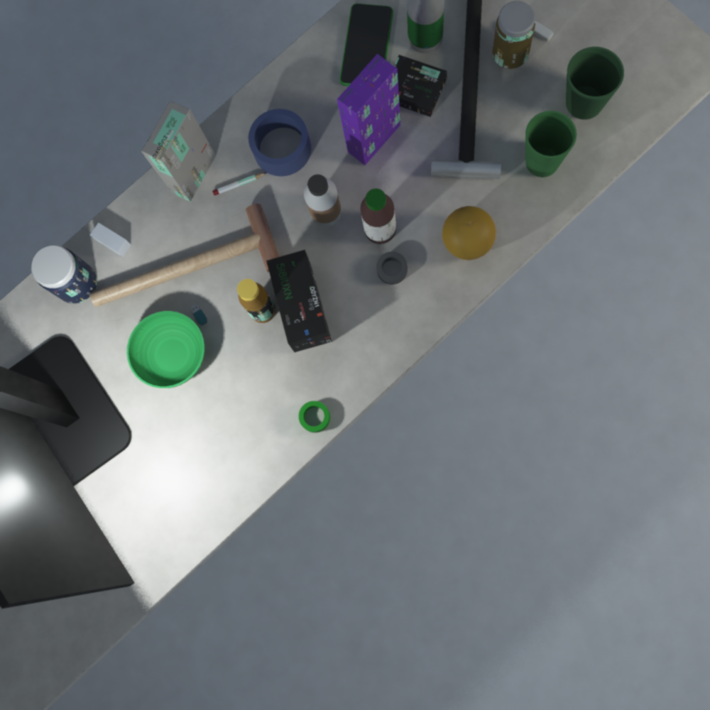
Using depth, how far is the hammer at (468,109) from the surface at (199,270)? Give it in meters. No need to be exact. 0.5
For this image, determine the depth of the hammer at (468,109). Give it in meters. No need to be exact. 1.5
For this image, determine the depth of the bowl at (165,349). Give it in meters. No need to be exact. 1.4
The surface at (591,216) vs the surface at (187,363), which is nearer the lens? surface at (187,363)
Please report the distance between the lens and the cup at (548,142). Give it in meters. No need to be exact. 1.4
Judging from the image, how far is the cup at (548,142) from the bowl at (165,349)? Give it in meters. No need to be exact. 0.7
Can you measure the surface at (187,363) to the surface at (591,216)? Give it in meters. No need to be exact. 1.3
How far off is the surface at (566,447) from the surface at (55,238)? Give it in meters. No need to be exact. 1.4
